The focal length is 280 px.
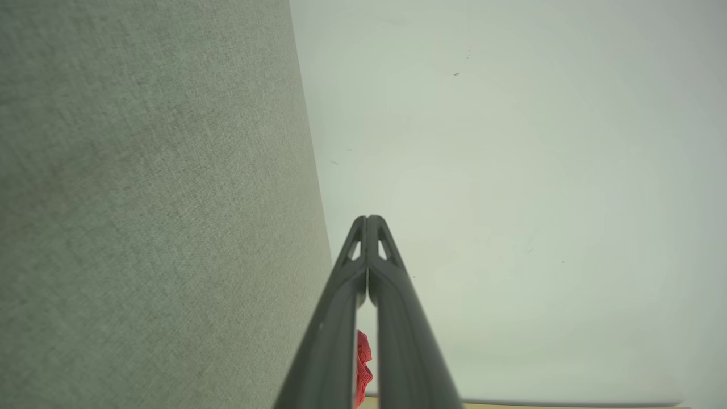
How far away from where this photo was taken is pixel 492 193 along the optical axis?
22.07 inches

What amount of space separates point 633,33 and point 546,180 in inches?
9.98

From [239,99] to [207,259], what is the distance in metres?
0.147

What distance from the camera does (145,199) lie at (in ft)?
0.508

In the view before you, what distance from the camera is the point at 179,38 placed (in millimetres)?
174

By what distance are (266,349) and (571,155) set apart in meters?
0.582

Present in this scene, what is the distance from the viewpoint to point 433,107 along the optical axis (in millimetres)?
514

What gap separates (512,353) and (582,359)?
182mm

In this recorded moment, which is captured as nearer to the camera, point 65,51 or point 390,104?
point 65,51

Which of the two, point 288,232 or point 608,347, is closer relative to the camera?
point 288,232

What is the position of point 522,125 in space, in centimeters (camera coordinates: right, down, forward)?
(28.3, -16.4, 49.3)

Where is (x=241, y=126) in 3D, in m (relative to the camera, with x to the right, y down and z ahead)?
(-0.113, -0.083, 0.252)

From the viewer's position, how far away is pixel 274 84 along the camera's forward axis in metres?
0.331

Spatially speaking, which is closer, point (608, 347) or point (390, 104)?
point (390, 104)

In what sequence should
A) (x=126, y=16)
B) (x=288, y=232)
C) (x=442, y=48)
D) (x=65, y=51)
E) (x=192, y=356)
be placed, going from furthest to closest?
(x=442, y=48) > (x=288, y=232) > (x=192, y=356) > (x=126, y=16) > (x=65, y=51)

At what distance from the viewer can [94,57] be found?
0.405 feet

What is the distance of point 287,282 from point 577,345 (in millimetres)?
784

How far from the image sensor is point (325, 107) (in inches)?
22.16

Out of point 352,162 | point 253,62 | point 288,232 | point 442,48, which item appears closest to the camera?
point 253,62

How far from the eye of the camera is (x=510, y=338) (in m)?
0.734

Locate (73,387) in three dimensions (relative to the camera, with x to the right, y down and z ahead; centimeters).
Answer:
(-13.7, 8.0, 12.0)

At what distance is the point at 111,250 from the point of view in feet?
0.450

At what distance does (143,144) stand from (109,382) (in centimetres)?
12.9
